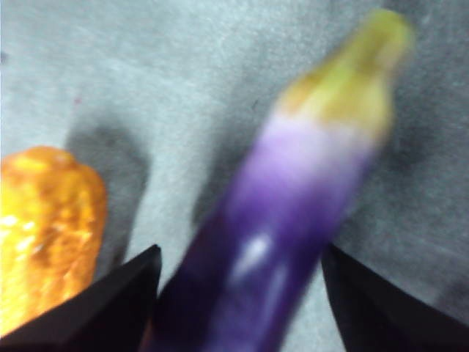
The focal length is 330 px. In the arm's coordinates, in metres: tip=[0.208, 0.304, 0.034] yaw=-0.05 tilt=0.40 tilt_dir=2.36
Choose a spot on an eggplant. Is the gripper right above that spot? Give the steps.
Eggplant: pixel (230, 298)
Going straight down, the gripper lands at: (242, 254)
Offset right in the picture ≈ 0.007 m, after correcting for the viewing angle (in raw pixels, the point is left of the landing spot)
Offset up in the picture ≈ 0.000 m
Picture right, in the arm's axes = (cos(yaw), sin(yaw)) = (cos(-0.05), sin(-0.05)) = (0.999, -0.050)
Picture up, in the arm's axes = (-sin(yaw), cos(yaw)) = (0.050, 0.999)
Move = offset right * picture right + offset up * picture up = 0.007 * (0.999, -0.050) + 0.000 * (0.050, 0.999) = (0.007, 0.000) m
Target = tip + move = (0.208, 0.304) + (0.007, 0.000) = (0.215, 0.304) m
Length of the move = sqrt(0.007^2 + 0.000^2) = 0.007 m
Lined up (within 0.02 m)? 0.007 < 0.02, so yes
